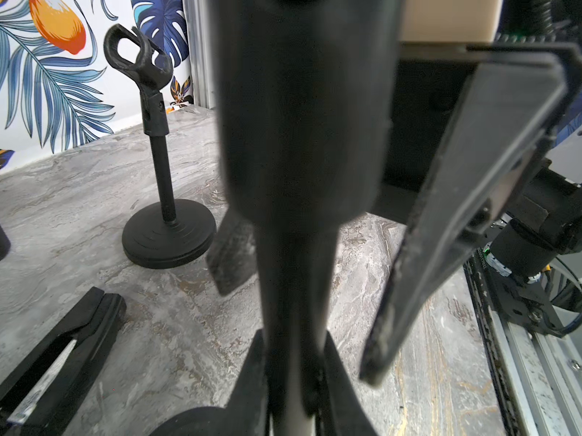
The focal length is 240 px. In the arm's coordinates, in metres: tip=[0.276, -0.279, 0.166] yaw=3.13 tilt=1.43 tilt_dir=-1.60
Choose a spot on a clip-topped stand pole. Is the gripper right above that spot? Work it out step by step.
Clip-topped stand pole: at (168, 233)
Spot straight below the gripper: below the image
Error right in the image ~ -0.150 m
Error up in the image ~ 0.192 m
Image right, in the arm's axes = (cos(yaw), sin(yaw)) = (cos(3.13), sin(3.13)) = (-1.000, 0.012)
Image up, in the arm's axes = (-sin(yaw), cos(yaw)) = (-0.012, -1.000)
Move = error right * image right + error up * image up = -0.150 * (-1.000, 0.012) + 0.192 * (-0.012, -1.000) = (0.148, -0.194) m
New position = tip + move = (0.276, -0.279) + (0.148, -0.194) = (0.424, -0.473) m
Length of the move = sqrt(0.148**2 + (-0.194)**2) = 0.244 m
Lined up (within 0.02 m)? 0.244 >= 0.02, so no
